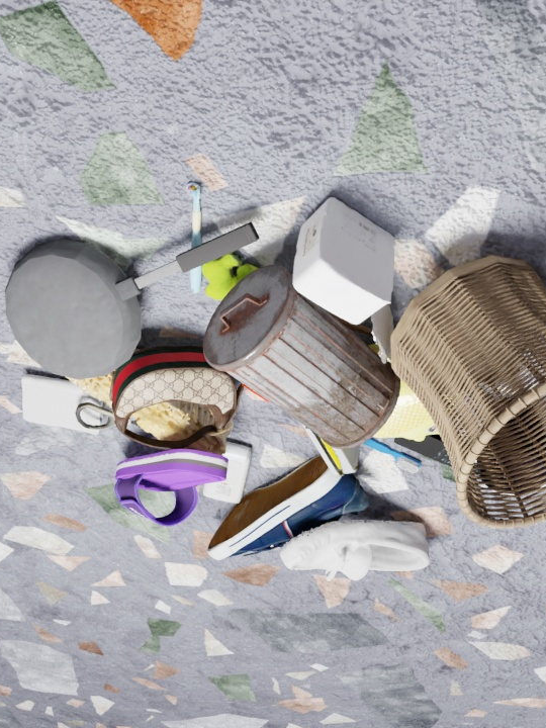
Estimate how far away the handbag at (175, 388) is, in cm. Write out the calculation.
Edge pixels: (110, 396), (239, 396)
Physical span across the view ≈ 16.4 cm
Span in the image = 239 − 110 = 129 px
Focal length ≈ 930 px
Depth = focal length × physical span ÷ span in the image = 930 × 16.4 ÷ 129 = 118.2 cm
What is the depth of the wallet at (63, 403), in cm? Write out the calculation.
Edge pixels: (21, 404), (106, 419)
Physical span across the view ≈ 12.1 cm
Span in the image = √((106 − 21)² + (419 − 404)²) = 86 px
Depth = focal length × physical span ÷ span in the image = 930 × 12.1 ÷ 86 = 130.8 cm
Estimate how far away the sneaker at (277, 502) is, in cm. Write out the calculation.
Edge pixels: (208, 549), (360, 484)
Physical span across the view ≈ 24.4 cm
Span in the image = √((360 − 208)² + (549 − 484)²) = 165 px
Depth = focal length × physical span ÷ span in the image = 930 × 24.4 ÷ 165 = 137.5 cm
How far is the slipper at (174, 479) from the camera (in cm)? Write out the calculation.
Edge pixels: (115, 475), (226, 475)
Physical span across the view ≈ 15.4 cm
Span in the image = 226 − 115 = 111 px
Depth = focal length × physical span ÷ span in the image = 930 × 15.4 ÷ 111 = 129.0 cm
